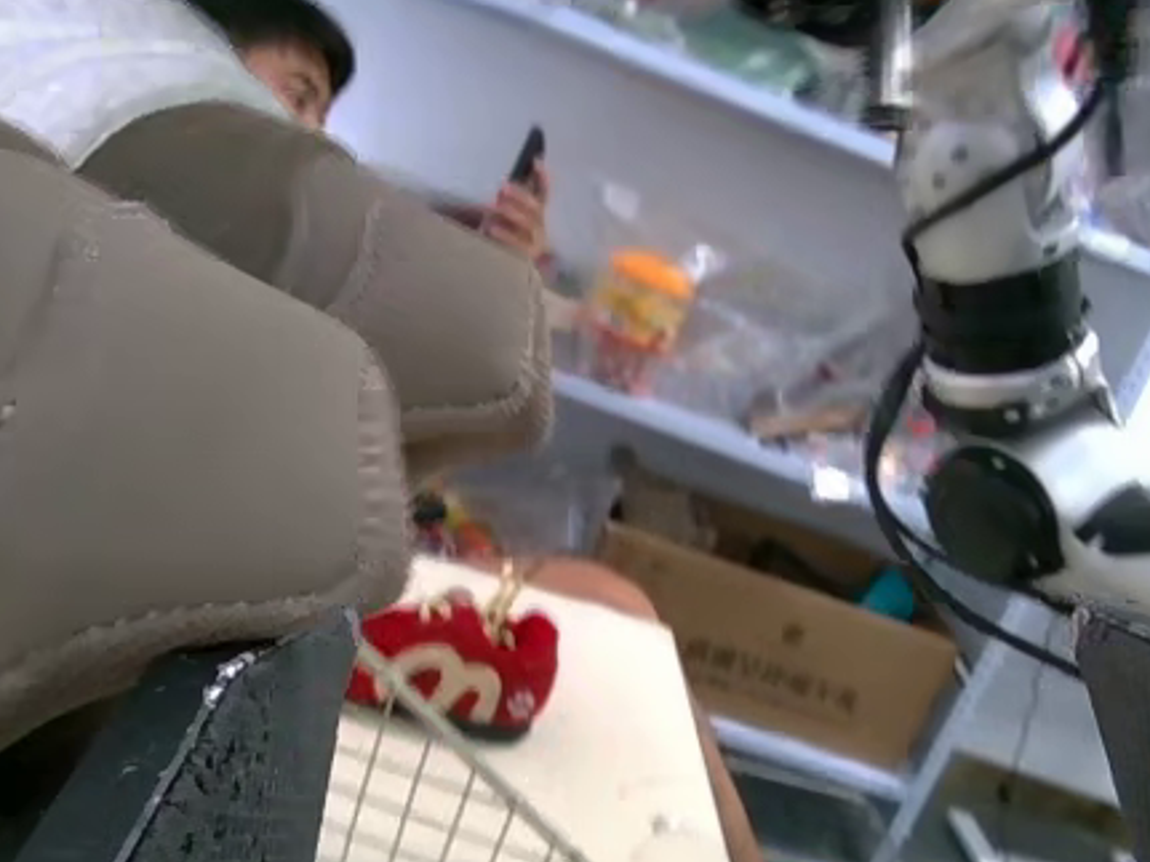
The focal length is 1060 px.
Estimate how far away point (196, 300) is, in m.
0.09
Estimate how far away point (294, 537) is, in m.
0.09
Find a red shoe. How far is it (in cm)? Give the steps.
Position in the image: (486, 665)
Opposite edges: (430, 601), (540, 711)
Span in the image = √((540 - 430)² + (711 - 601)²) = 156 px
Real span ≈ 8.6 cm
Depth = focal length · real span / span in the image = 1060 · 8.6 / 156 = 58.4 cm
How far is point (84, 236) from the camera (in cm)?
8.8
